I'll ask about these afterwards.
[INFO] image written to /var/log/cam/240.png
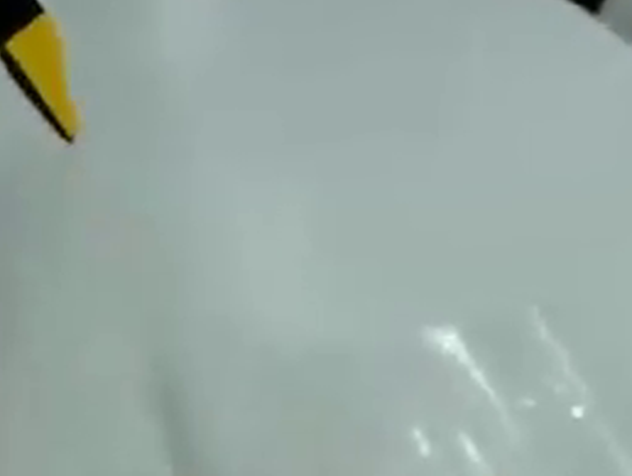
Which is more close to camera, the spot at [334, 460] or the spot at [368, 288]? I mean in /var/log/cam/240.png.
The spot at [334, 460].
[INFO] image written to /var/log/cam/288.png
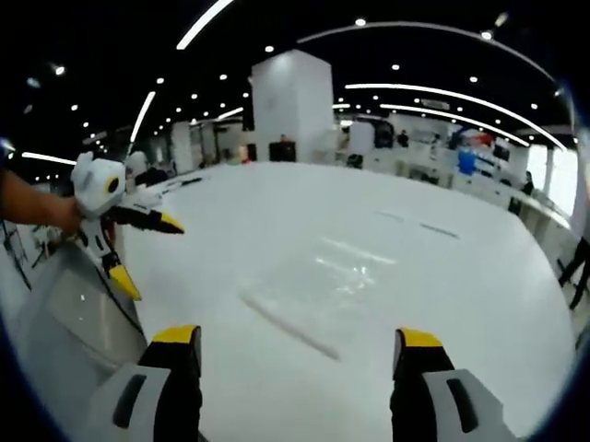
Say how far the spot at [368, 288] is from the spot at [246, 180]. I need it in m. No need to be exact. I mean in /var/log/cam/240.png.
0.10m.
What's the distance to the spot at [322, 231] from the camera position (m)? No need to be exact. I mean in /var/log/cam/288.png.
0.42m.
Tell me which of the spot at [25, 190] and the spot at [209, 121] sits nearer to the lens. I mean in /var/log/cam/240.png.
The spot at [25, 190].
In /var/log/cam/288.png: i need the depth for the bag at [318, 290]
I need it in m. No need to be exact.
0.27m.
